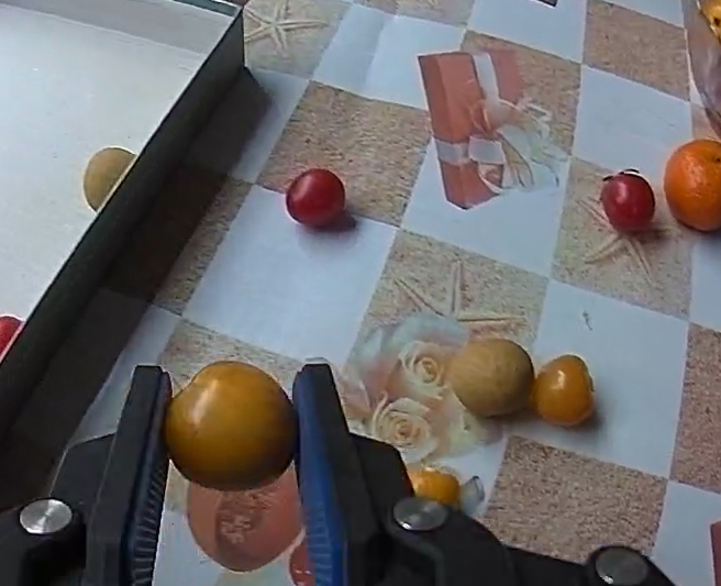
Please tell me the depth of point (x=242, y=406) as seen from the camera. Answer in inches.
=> The camera is 4.2 in from point (x=242, y=406).
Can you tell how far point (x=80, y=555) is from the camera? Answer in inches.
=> Point (x=80, y=555) sits about 2.9 in away.
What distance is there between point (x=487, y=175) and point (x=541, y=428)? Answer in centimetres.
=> It's about 10.9 cm.
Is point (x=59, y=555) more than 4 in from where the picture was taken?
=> No
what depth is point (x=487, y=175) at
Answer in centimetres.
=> Around 28.1 cm.
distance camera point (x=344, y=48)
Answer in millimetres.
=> 315 mm.
